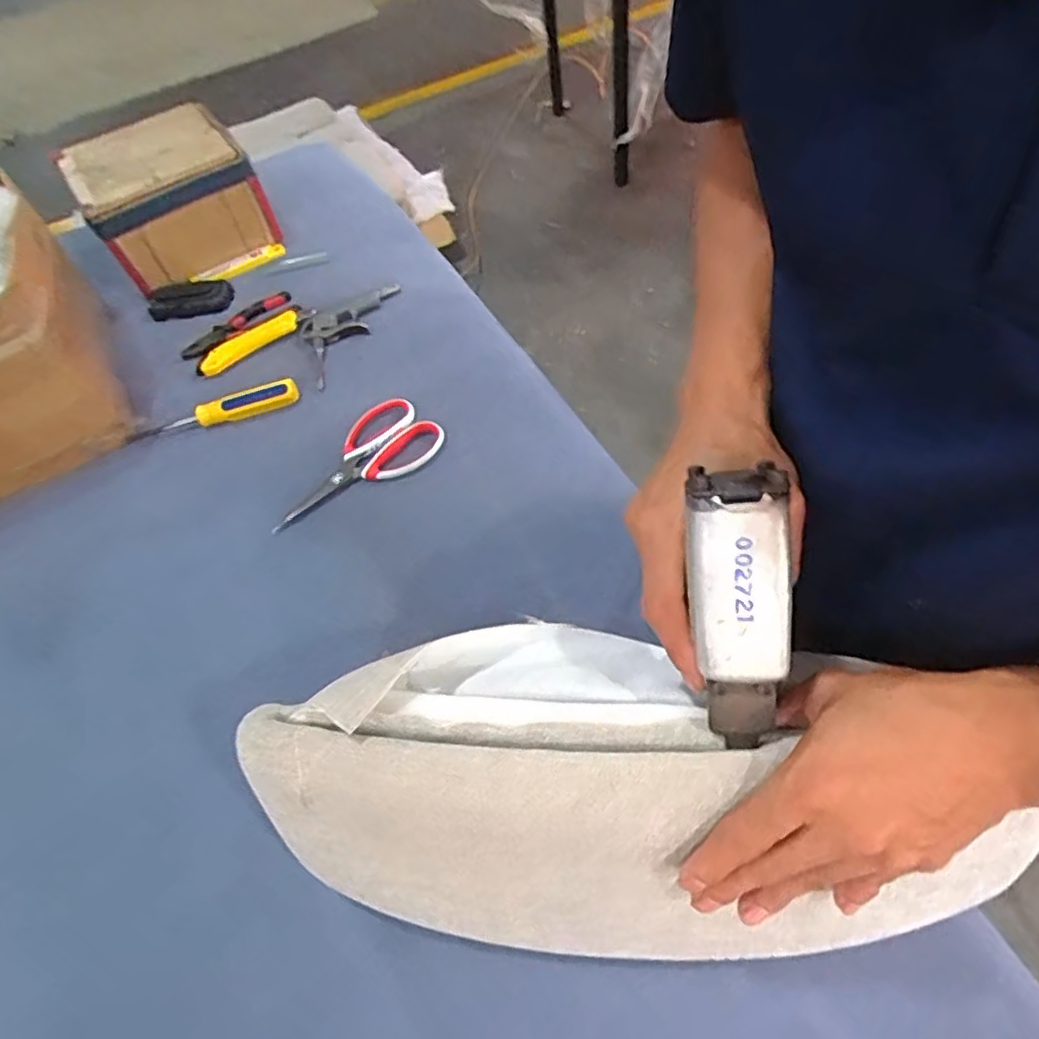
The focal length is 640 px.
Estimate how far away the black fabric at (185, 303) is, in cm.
85.7
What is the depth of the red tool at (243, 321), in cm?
84.0
